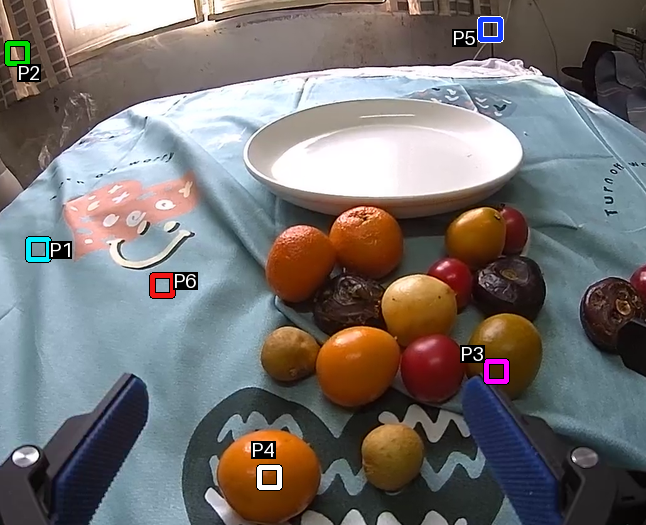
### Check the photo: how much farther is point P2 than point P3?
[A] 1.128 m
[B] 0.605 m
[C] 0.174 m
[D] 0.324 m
B

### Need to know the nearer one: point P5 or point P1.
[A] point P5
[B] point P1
B

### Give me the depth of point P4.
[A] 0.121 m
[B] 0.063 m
A

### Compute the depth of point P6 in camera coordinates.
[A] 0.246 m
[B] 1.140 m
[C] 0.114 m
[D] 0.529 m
A

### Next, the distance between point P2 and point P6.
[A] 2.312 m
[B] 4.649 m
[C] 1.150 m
C

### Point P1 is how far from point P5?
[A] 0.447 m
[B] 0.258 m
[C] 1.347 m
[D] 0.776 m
C

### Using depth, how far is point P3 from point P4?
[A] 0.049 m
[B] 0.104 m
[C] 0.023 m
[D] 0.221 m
B

